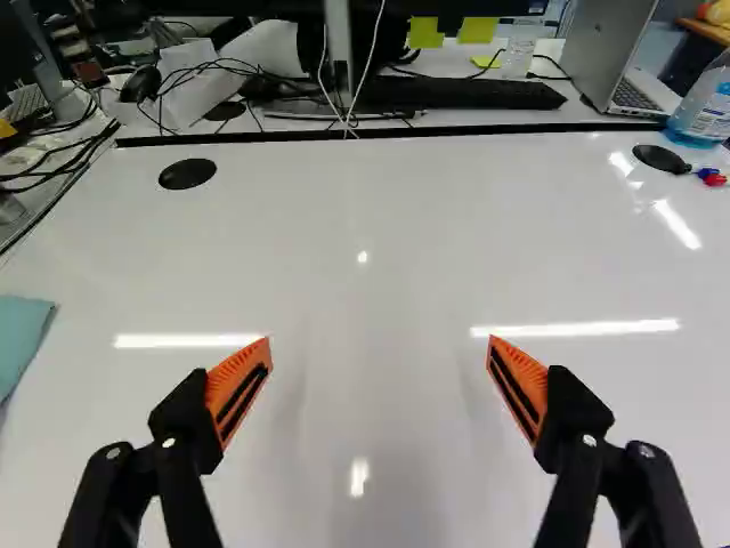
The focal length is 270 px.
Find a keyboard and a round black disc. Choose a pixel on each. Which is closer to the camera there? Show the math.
Keyboard: pixel (389, 91), depth ~ 54.5 cm
Round black disc: pixel (186, 174), depth ~ 43.9 cm
Comparison: 43.9 < 54.5
Answer: round black disc
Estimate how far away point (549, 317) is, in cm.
28.0
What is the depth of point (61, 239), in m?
0.354
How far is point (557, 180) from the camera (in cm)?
42.8
